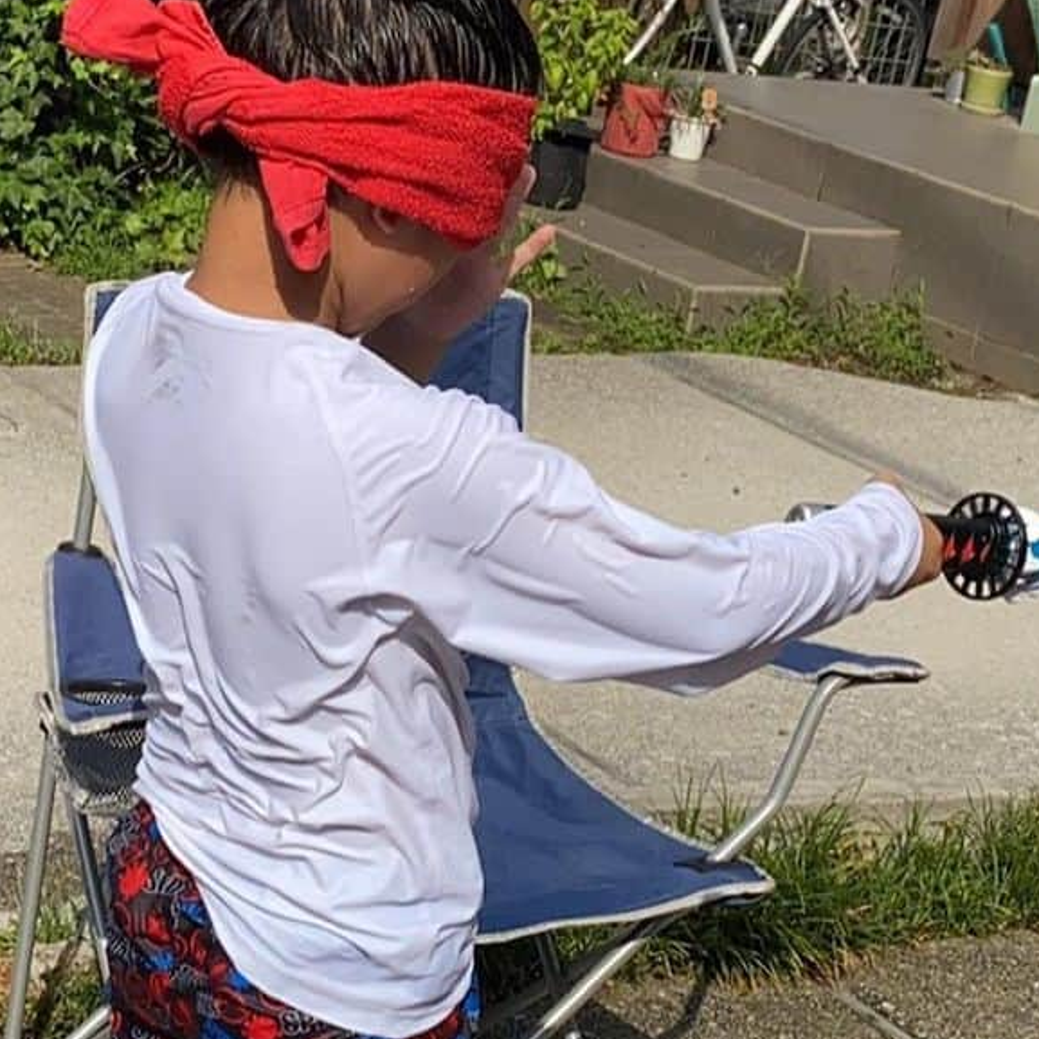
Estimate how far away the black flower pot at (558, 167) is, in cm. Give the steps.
Endpoints: (567, 122), (552, 212)
Actual size ≈ 28.3 cm
Size in the image = √((567 − 552)² + (212 − 122)²) = 91 px
Focal length ≈ 2790 px
Depth = focal length × actual size / size in the image = 2790 × 28.3 / 91 = 867.7 cm
